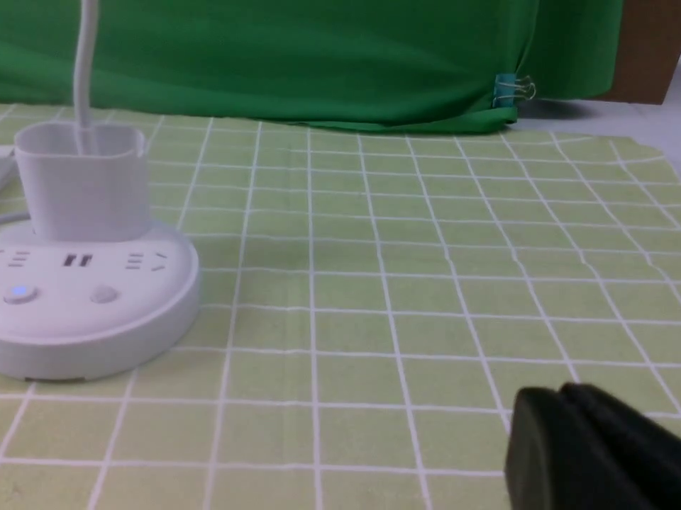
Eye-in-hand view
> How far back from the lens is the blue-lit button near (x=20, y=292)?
Around 0.330 m.
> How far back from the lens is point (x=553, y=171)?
Around 0.589 m.
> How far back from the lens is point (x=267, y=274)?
Around 0.418 m.
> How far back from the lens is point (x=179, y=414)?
Around 0.313 m.
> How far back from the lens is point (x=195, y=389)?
Around 0.327 m.
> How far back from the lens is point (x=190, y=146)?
Around 0.567 m.
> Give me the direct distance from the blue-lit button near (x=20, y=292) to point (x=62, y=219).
Around 0.056 m.
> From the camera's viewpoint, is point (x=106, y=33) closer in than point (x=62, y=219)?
Nope.
